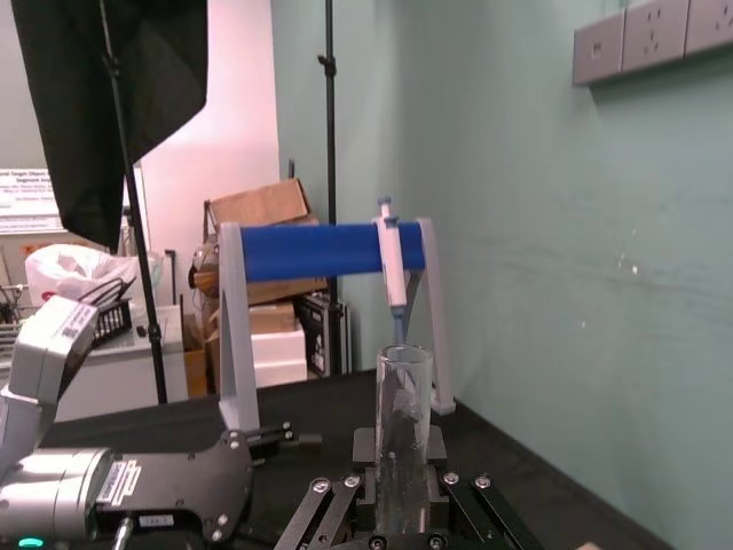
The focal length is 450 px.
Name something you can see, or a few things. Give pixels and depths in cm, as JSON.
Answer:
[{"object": "stand", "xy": [308, 252], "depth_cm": 57.3}]

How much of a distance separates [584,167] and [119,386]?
1.15m

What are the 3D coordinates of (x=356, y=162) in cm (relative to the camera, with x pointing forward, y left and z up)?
(161.4, 5.1, 43.0)

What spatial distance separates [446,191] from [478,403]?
1.758 feet

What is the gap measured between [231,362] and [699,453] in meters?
0.67

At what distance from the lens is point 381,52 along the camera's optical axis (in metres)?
1.37

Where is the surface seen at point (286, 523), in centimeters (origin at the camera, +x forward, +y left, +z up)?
(44.1, 8.3, -23.7)

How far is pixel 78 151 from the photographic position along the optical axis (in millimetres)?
961

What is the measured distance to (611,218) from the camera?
2.417 ft

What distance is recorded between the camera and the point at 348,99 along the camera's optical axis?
63.86 inches

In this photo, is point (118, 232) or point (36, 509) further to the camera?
point (118, 232)

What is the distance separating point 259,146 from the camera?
8.422ft

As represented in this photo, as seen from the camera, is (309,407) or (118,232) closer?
(309,407)

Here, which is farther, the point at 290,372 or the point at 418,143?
the point at 290,372

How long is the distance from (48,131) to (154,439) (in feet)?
2.42

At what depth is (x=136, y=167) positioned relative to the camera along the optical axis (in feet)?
7.60

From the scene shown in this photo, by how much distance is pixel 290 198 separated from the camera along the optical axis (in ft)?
5.85

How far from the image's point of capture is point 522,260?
92.7 centimetres
